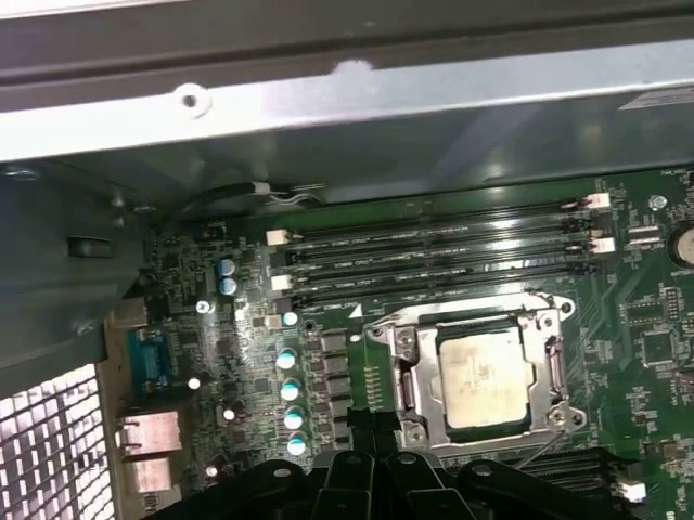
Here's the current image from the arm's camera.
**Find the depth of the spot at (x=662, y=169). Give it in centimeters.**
About 21.5 cm

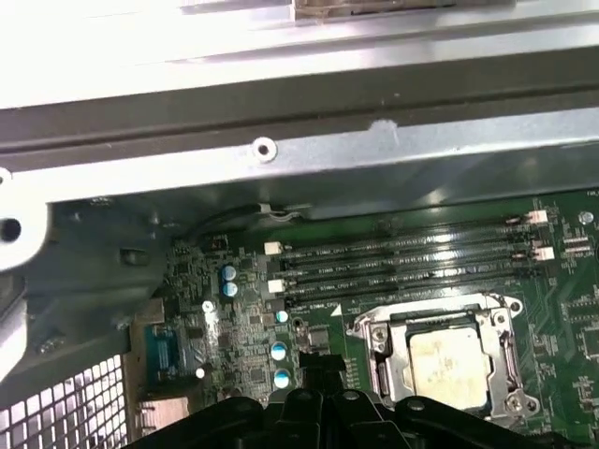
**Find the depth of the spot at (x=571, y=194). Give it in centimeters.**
About 22.5 cm

